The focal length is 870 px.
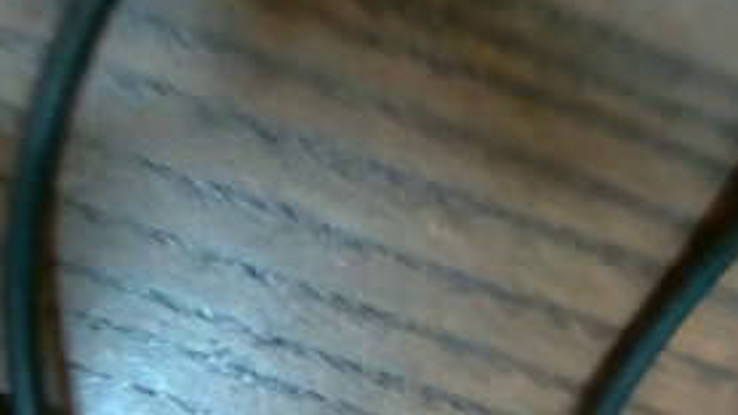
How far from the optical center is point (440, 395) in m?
0.104

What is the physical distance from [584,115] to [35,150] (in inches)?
2.24

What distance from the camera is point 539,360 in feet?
0.337

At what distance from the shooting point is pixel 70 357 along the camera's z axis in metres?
0.099

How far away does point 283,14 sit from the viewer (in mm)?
85

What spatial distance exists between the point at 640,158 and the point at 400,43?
2.8cm

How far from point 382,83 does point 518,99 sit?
0.55 inches

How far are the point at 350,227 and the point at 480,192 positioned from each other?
0.014 m

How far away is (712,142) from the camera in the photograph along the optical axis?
9.3cm

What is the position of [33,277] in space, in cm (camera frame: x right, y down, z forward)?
(-3.7, 0.8, 9.4)

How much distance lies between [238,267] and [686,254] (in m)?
0.050

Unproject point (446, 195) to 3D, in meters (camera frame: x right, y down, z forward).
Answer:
(0.008, -0.001, 0.093)

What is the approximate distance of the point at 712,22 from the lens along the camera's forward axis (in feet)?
0.288

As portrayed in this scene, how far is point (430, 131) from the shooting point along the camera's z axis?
91 mm

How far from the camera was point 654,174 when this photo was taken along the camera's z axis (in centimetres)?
9.4

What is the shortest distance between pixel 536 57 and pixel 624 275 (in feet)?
0.091

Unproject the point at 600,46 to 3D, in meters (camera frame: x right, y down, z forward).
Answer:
(0.023, -0.016, 0.088)

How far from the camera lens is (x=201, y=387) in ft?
0.333
